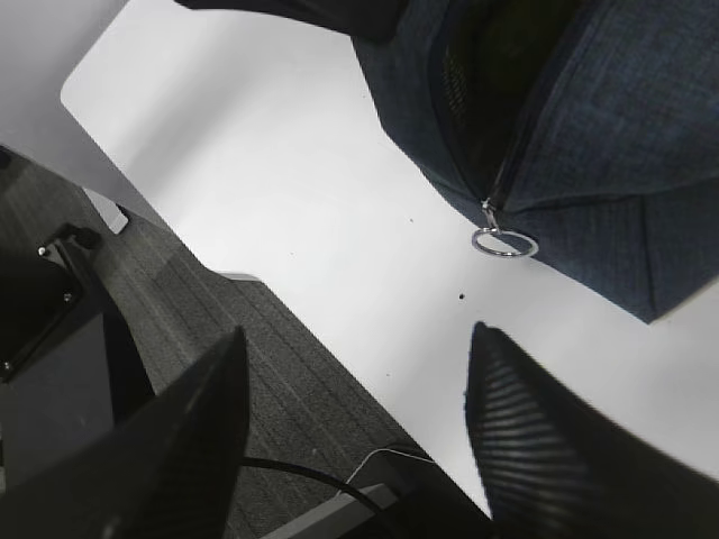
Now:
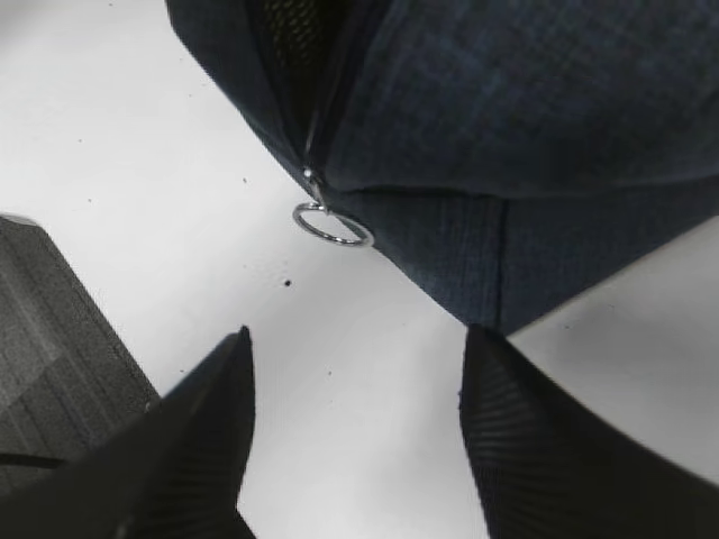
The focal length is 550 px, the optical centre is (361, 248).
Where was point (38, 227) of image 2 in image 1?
[260, 282]
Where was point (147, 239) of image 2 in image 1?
[343, 277]
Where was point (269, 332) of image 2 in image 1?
[452, 337]
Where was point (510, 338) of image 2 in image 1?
[668, 315]
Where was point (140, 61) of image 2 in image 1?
[316, 143]
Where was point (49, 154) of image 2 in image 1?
[258, 224]
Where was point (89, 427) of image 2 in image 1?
[266, 469]
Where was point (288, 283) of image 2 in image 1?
[461, 297]
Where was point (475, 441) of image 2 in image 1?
on the gripper
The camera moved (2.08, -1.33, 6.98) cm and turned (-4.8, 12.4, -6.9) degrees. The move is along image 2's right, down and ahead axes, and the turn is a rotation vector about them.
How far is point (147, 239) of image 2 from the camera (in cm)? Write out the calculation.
In image 1: (343, 277)
Lens distortion: small
Without the rotation = (343, 277) rotated by (4.8, -12.4, 6.9) degrees = (221, 221)
Shift in x = 221 - 147 = 74 px
Pixels from centre = 221 - 361 = -140 px
Depth = (focal length * move right - pixels from centre * move ahead) / shift = (550 * 2.08 - (-140) * 6.98) / 74 = (1144 - (-977.2)) / 74 = 2121.2 / 74 = 28.7 cm
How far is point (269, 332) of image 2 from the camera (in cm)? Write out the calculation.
In image 1: (452, 337)
Lens distortion: small
Without the rotation = (452, 337) rotated by (4.8, -12.4, 6.9) degrees = (324, 292)
Shift in x = 324 - 269 = 55 px
Pixels from centre = 324 - 361 = -37 px
Depth = (focal length * move right - pixels from centre * move ahead) / shift = (550 * 2.08 - (-37) * 6.98) / 55 = (1144 - (-258.26)) / 55 = 1402.26 / 55 = 25.5 cm
